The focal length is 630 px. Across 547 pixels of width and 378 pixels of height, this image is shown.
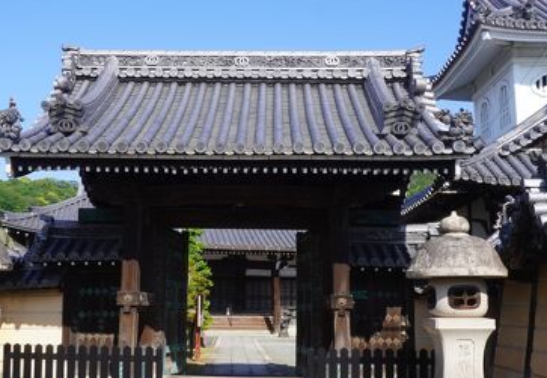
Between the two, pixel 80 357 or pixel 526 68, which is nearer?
pixel 80 357

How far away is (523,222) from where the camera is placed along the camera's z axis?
889 centimetres

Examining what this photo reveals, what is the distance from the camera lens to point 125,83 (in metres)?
14.1

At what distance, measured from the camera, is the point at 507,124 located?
75.1 feet

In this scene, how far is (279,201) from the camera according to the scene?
11.9 metres

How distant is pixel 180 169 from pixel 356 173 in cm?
290

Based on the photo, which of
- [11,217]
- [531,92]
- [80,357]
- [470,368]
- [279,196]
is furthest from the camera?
[531,92]

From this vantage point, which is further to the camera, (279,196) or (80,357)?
(279,196)

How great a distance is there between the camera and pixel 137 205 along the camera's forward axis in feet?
37.7

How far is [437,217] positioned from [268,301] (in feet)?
68.2

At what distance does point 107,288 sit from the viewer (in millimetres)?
12805

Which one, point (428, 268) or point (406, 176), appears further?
point (406, 176)

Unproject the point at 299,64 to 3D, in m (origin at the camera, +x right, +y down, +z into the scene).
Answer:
(0.56, -2.79, 14.26)

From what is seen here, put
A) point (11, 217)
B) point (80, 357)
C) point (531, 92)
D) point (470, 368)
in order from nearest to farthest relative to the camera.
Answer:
point (470, 368) < point (80, 357) < point (11, 217) < point (531, 92)

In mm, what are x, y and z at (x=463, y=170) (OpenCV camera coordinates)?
(4198, -394, 14244)

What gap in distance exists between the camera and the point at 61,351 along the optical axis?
10.1m

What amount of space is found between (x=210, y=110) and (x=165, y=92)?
1.67 meters

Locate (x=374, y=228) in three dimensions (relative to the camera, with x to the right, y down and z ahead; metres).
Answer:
(2.15, 0.84, 13.63)

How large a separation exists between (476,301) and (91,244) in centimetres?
773

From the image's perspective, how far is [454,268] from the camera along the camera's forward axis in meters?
8.14

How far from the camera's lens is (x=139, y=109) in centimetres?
1270

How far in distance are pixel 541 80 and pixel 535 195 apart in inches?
610

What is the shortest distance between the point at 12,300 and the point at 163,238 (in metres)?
3.24
